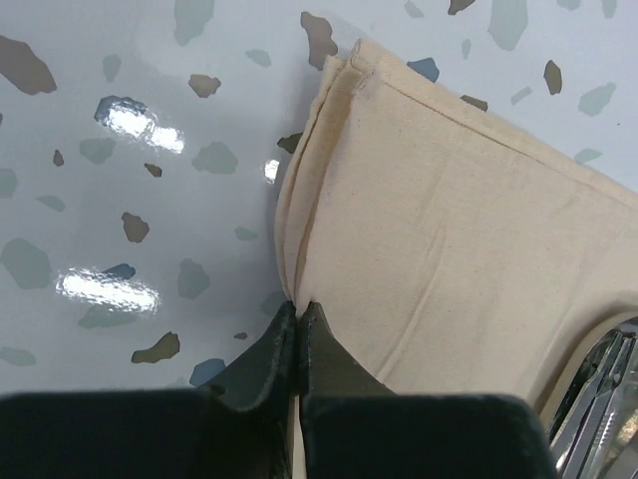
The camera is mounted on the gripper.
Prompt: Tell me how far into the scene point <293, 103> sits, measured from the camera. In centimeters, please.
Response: 14.0 cm

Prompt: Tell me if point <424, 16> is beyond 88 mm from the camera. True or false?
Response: true

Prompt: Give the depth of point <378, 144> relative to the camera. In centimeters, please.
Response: 14.7 cm

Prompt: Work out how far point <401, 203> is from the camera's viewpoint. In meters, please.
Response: 0.155 m

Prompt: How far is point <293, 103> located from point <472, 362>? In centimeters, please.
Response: 14.1 cm

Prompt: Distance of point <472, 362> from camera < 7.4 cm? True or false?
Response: false

